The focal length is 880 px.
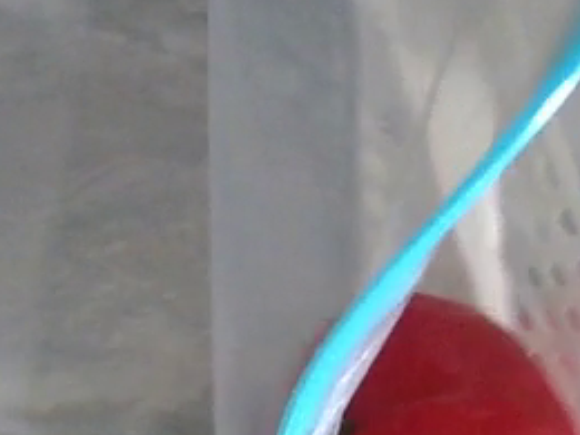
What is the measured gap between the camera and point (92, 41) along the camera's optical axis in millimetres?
292

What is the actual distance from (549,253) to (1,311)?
0.555 ft

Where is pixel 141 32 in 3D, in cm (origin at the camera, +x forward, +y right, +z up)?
(29.7, -5.0, 6.3)

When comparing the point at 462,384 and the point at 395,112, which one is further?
the point at 395,112

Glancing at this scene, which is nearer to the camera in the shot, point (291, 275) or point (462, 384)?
point (462, 384)

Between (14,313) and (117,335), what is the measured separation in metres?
0.033

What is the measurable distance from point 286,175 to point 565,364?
0.357 ft

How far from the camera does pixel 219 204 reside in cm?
29.6

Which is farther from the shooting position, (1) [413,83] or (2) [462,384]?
(1) [413,83]

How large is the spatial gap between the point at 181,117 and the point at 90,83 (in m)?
0.032

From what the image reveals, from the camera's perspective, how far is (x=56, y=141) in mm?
284

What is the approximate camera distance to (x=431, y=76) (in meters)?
0.296

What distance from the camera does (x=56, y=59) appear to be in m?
0.288

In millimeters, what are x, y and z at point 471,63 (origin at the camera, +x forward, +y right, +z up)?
(295, 60, 51)

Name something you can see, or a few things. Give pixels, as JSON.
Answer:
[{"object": "zipper", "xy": [511, 130]}]

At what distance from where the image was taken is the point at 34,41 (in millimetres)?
287

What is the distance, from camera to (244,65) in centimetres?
30.5

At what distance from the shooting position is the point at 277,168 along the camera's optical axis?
11.85 inches
